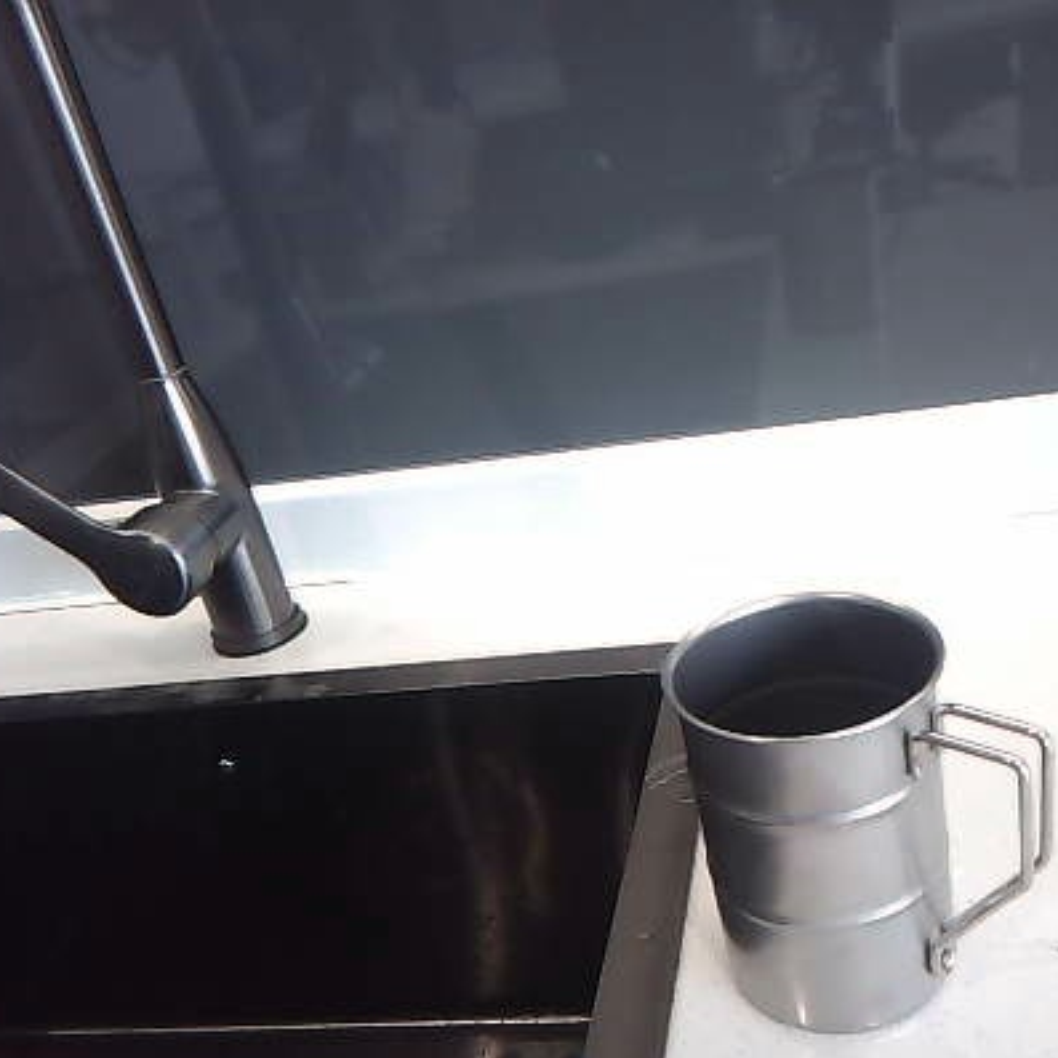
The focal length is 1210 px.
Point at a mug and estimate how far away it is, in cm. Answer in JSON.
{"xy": [800, 694], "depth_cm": 36.2}
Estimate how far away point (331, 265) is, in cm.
60.7
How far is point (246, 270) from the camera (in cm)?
61.3
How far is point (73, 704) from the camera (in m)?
0.579
